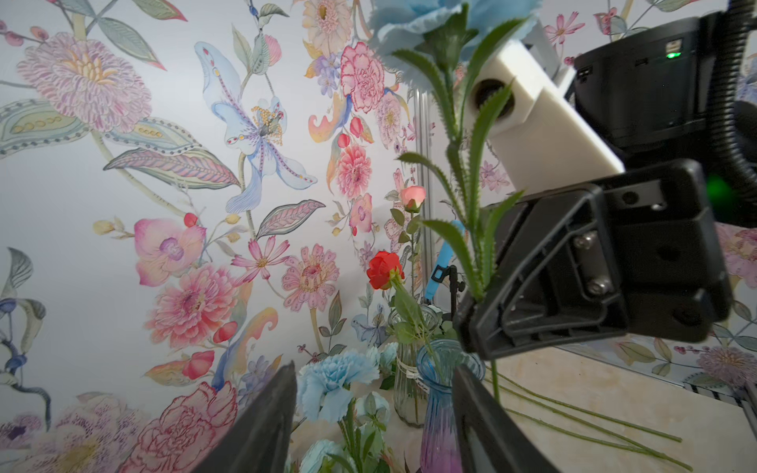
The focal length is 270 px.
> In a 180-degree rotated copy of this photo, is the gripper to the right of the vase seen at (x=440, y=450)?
yes
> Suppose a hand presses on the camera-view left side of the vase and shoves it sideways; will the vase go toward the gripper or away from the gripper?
away from the gripper
